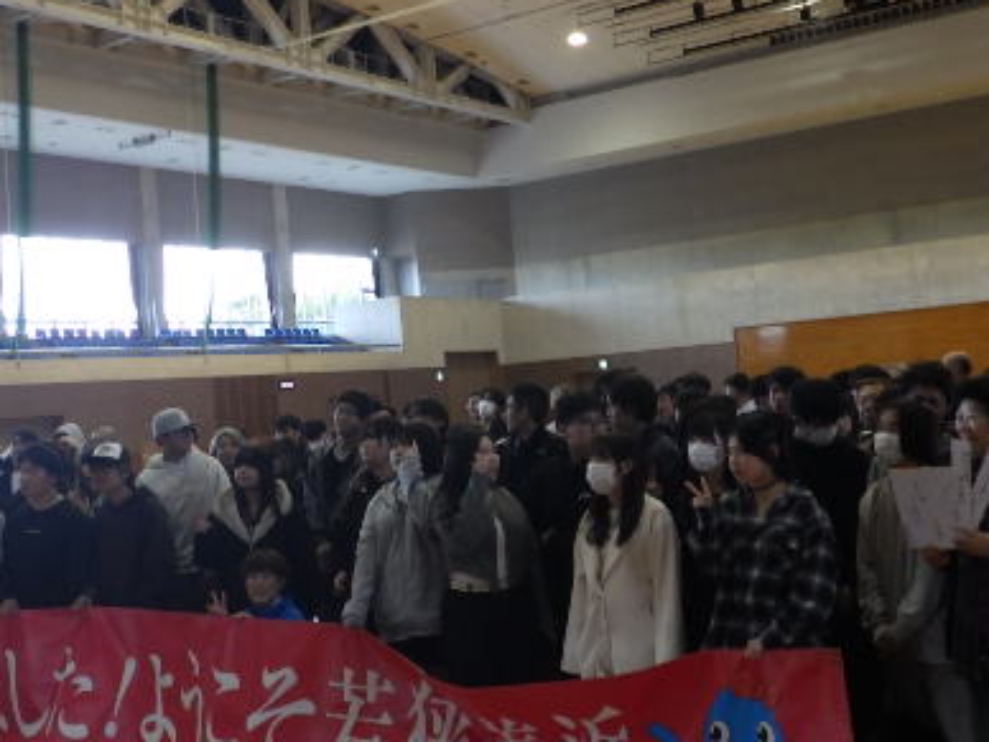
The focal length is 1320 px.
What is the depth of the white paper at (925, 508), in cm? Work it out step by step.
Edges: (924, 466), (924, 549)
True size ~ 25.9 cm
Size in pixels = 549 - 466 = 83 px
Distance = focal length * true size / size in pixels = 1320 * 25.9 / 83 = 411.9 cm
